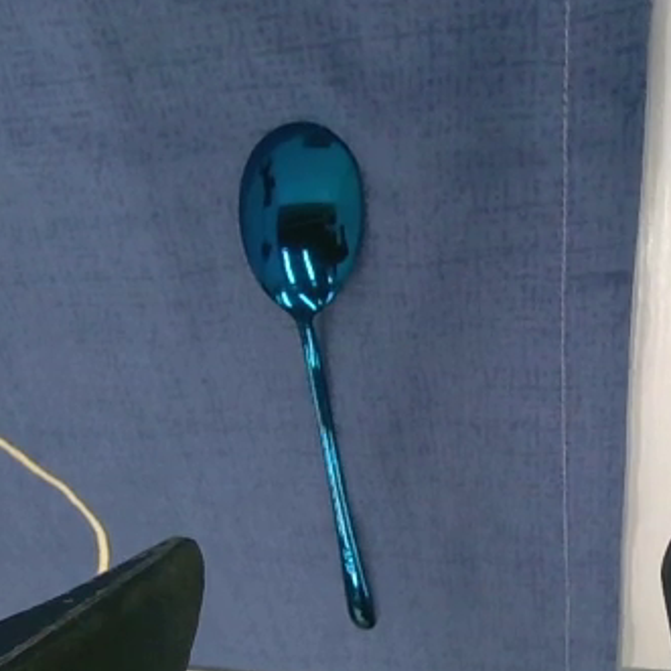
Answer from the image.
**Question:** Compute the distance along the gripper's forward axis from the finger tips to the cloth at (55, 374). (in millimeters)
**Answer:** ~132 mm

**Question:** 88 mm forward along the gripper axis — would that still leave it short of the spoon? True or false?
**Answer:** true

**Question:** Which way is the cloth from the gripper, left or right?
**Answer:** left

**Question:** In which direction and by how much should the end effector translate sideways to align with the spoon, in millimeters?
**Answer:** left: 41 mm

